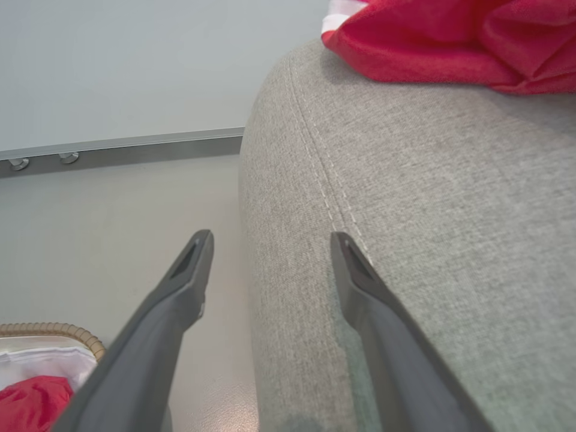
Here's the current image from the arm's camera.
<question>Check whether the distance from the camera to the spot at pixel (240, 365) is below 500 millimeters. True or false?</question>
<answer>True.</answer>
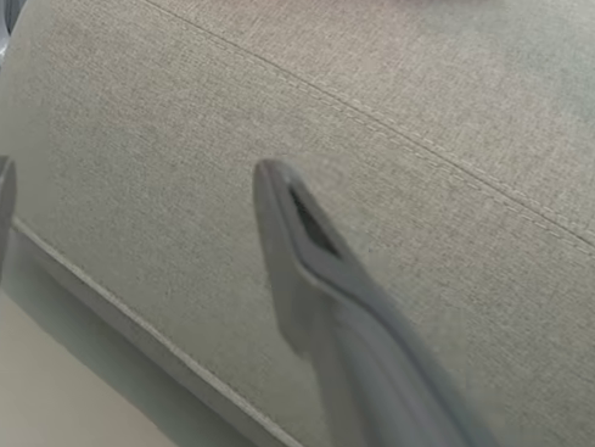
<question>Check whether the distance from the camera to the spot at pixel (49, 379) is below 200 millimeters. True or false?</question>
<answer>False.</answer>
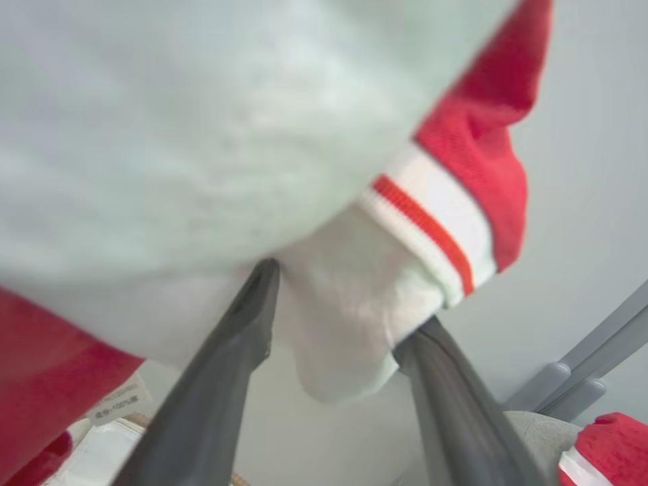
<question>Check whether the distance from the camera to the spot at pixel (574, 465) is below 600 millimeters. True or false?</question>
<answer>True.</answer>
